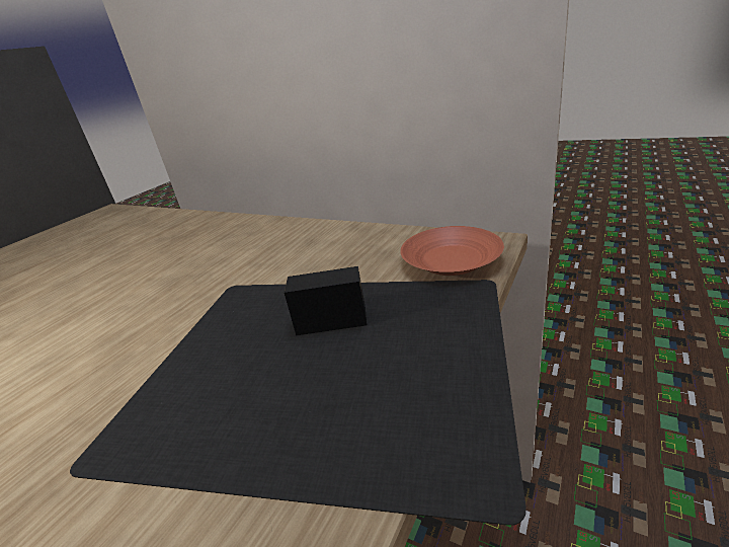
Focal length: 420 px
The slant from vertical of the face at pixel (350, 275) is 90°.
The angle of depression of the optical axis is 29°.
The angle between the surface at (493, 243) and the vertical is 56°.
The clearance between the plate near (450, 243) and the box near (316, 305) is 0.088 m.
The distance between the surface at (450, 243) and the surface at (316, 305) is 0.259 m.
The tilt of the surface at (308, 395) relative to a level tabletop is 0°.
